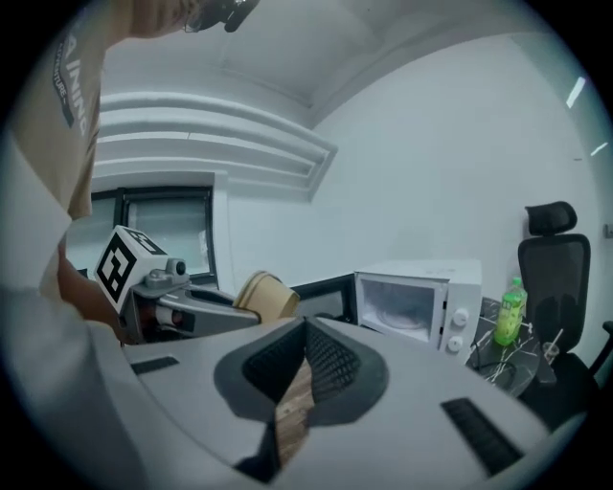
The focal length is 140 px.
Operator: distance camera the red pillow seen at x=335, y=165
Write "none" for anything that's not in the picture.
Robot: none
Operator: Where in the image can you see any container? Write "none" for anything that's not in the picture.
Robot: x=268, y=292
